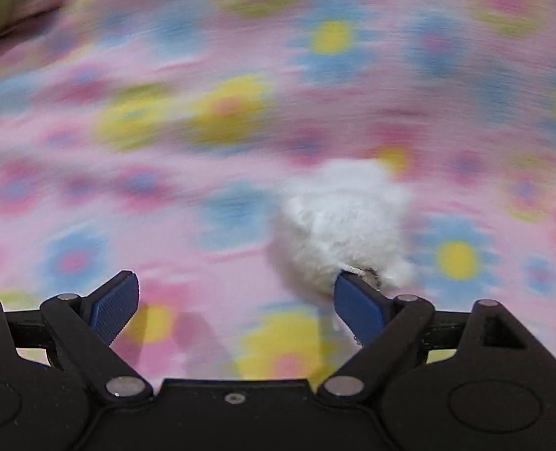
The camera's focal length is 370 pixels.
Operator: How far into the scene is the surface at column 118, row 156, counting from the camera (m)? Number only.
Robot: 0.238
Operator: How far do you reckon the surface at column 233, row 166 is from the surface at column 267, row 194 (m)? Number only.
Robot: 0.031
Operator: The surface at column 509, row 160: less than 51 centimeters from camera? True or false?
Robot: True.
